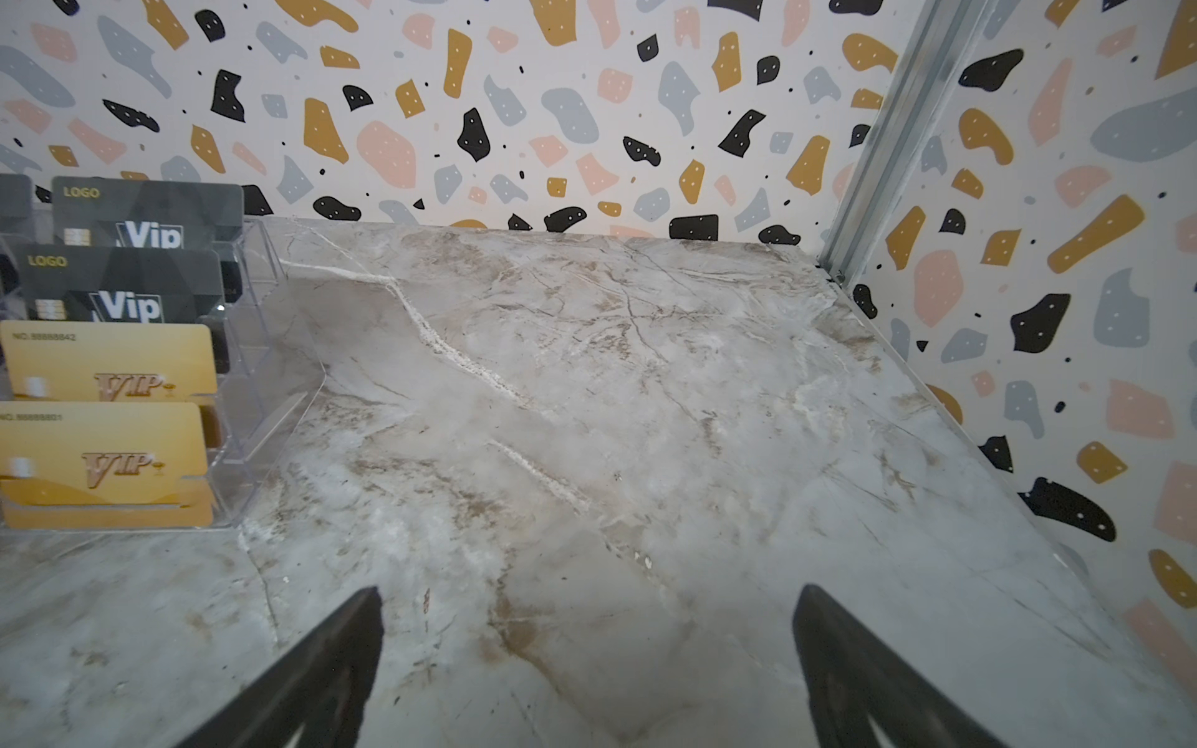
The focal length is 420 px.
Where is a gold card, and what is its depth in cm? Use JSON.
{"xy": [114, 455], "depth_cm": 18.0}
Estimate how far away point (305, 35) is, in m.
0.374
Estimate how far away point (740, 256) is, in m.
0.440
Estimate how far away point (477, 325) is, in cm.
31.8
